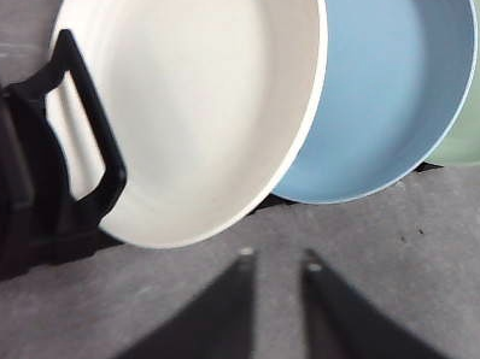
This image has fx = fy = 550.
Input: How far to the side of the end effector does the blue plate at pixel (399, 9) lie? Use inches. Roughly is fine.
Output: The sideways correction needed to align the end effector with the blue plate at pixel (399, 9) is 3 inches to the right.
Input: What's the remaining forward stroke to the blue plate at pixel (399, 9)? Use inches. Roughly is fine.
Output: In the pointing direction, the distance still to close between the jaws and the blue plate at pixel (399, 9) is 11 inches.
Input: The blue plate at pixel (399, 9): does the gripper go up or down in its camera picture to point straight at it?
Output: For the jaws to point directly at the blue plate at pixel (399, 9), the camera frame direction is up.
